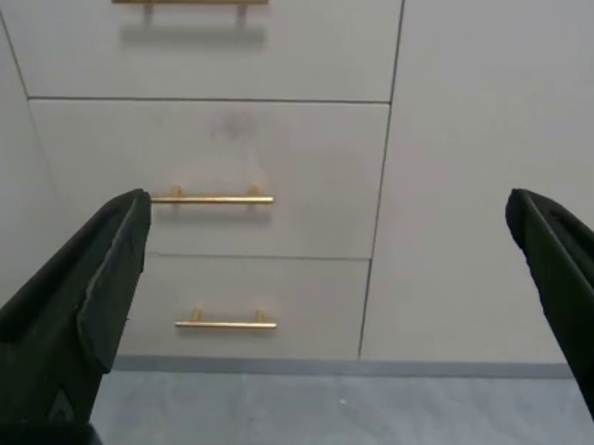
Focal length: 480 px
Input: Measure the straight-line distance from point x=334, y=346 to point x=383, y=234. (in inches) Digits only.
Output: 8.5
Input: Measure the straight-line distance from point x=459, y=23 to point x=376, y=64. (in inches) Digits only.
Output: 3.4
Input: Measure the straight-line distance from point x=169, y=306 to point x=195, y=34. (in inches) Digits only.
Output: 15.1
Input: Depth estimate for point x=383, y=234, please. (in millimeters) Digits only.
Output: 593
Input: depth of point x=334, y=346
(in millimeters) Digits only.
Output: 713
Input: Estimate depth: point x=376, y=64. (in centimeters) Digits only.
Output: 47.5
